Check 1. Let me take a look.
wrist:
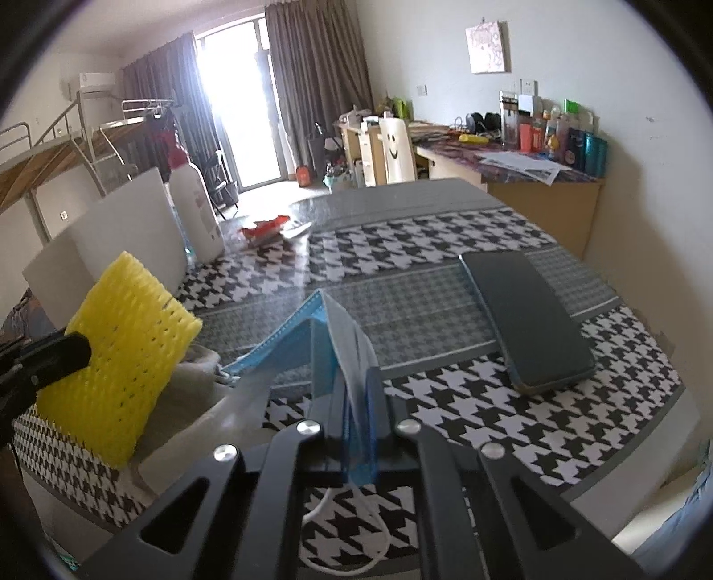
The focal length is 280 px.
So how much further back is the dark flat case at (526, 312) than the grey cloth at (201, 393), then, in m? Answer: 0.034 meters
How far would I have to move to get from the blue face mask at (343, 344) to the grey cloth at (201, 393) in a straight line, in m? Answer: 0.114 meters
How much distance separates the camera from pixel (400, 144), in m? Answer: 0.916 meters
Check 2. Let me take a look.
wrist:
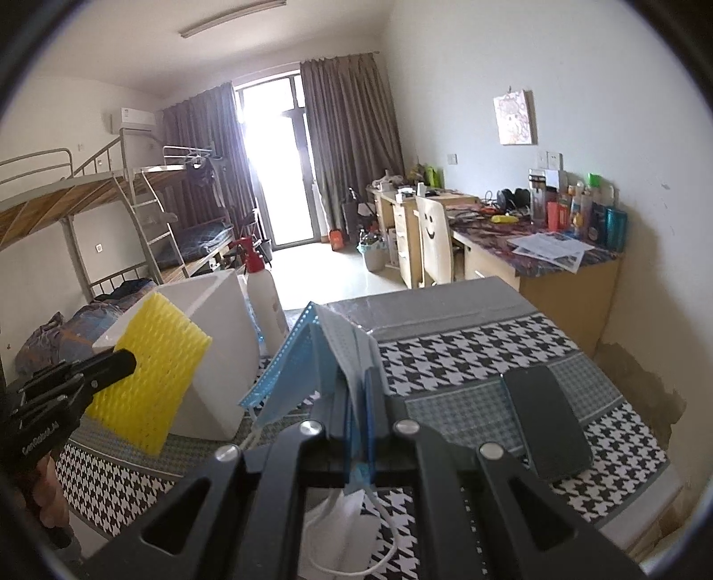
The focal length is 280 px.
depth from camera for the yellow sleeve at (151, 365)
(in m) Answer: 0.153 meters
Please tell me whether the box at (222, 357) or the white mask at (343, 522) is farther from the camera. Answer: the box
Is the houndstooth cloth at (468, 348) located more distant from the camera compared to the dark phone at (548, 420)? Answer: yes
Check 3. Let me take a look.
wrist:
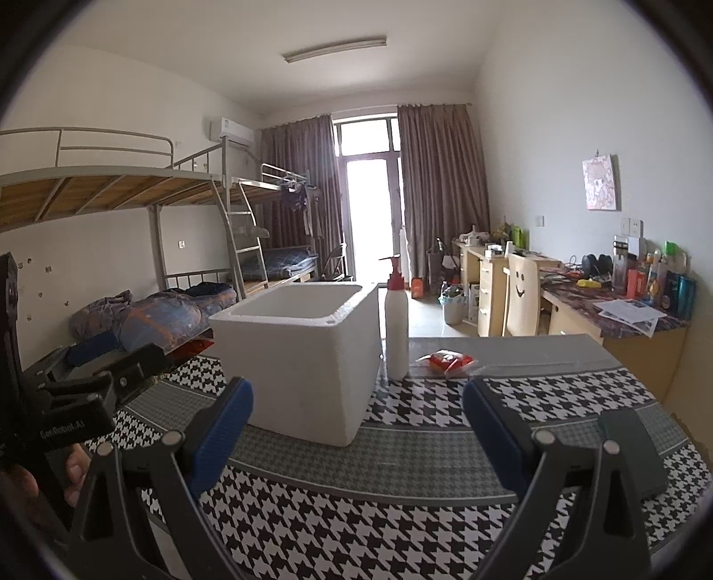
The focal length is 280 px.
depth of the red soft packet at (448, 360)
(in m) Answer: 0.429 meters
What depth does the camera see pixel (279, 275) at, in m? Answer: 3.144 meters
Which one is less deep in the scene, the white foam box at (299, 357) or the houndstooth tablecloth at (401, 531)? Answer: the houndstooth tablecloth
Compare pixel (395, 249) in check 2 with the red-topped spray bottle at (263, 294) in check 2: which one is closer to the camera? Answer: the red-topped spray bottle at (263, 294) in check 2
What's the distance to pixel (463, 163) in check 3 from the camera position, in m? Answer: 3.231 meters
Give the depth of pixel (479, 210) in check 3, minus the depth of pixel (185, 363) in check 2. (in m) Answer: 3.176 meters
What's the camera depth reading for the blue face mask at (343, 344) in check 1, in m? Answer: 0.119 meters
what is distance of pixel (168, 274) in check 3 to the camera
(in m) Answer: 2.306 meters
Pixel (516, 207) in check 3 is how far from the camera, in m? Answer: 2.296 meters
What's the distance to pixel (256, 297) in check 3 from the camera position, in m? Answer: 0.374 meters
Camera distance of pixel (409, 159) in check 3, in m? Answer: 3.371 meters
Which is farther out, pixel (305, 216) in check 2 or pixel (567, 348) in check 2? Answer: pixel (305, 216) in check 2
